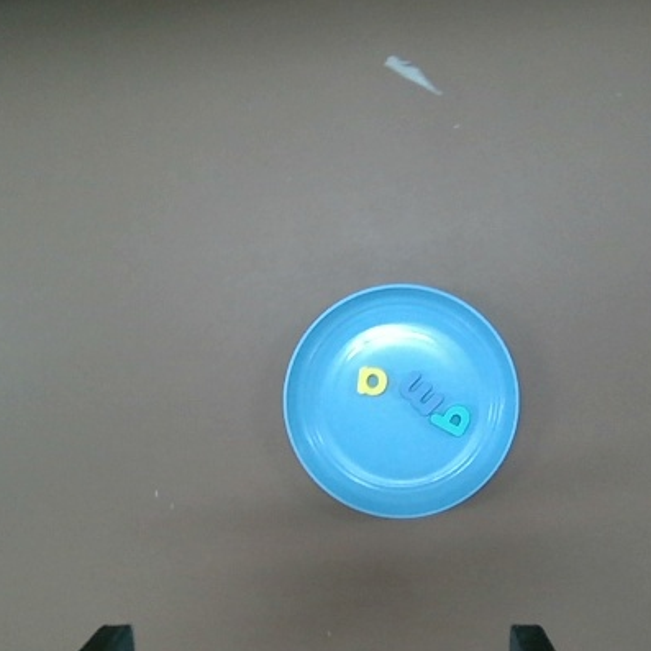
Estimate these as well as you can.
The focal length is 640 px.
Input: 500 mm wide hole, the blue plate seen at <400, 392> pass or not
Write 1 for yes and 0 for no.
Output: 1
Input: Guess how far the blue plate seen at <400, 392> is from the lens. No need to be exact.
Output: About 55 cm.
